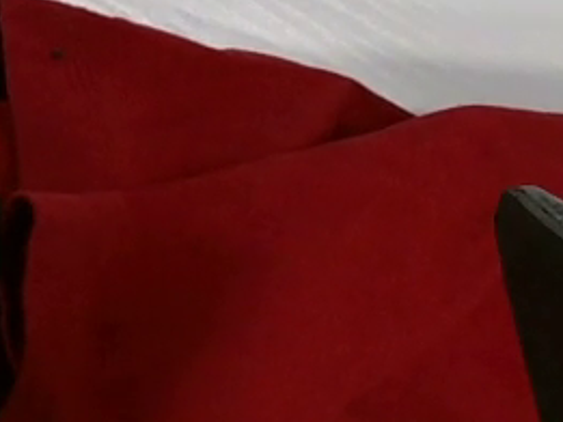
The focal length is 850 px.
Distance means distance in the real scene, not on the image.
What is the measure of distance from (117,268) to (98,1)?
0.087 metres

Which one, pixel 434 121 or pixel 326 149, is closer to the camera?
pixel 326 149

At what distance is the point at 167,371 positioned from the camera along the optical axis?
0.188 metres

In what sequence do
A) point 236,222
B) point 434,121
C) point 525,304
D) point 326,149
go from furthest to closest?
point 434,121
point 326,149
point 236,222
point 525,304

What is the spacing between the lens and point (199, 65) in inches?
8.56

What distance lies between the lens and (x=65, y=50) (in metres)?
0.196

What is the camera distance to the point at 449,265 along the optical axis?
0.795 ft

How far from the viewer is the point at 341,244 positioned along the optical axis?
219 mm

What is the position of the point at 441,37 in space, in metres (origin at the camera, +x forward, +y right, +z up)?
(0.298, 0.057, 0.062)

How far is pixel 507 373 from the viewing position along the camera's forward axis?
277 mm

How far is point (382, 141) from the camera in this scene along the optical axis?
234 mm

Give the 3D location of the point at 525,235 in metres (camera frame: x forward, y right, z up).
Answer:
(0.138, 0.039, -0.004)

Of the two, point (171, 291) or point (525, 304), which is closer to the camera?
point (525, 304)

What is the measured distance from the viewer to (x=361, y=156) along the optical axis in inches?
8.98

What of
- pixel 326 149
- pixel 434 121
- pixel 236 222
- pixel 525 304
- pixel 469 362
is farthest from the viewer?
pixel 469 362

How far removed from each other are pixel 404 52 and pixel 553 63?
75mm

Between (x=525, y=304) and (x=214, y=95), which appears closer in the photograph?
(x=525, y=304)

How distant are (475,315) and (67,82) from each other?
0.475ft

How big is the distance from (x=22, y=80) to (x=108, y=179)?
0.030m

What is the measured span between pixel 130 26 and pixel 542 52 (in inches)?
7.20

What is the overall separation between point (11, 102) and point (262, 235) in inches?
2.59

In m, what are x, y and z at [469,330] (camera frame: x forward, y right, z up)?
(0.266, 0.058, -0.036)

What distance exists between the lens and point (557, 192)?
0.273 meters
